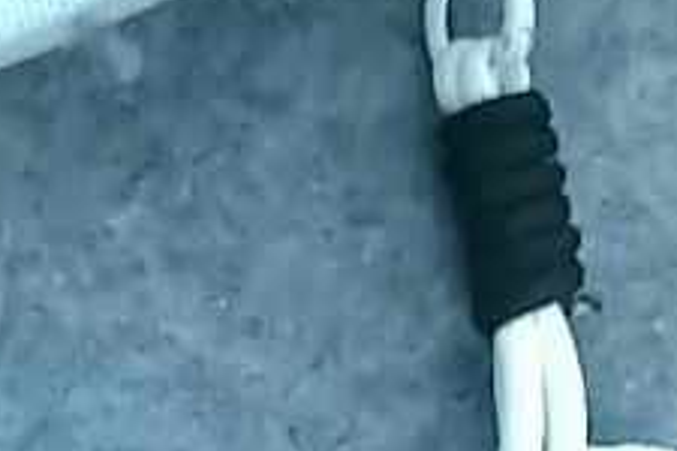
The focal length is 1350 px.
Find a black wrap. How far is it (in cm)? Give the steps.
Location: (516, 211)
Endpoints: (487, 99), (533, 311)
Size in pixels = sqrt((533 - 487)**2 + (311 - 99)**2) = 217 px
Actual size ~ 3.1 cm
Distance from the camera = focal length * actual size / size in pixels = 1350 * 3.1 / 217 = 19.3 cm
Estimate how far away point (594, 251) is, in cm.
20.1
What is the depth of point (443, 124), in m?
0.197
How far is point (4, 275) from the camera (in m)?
0.201
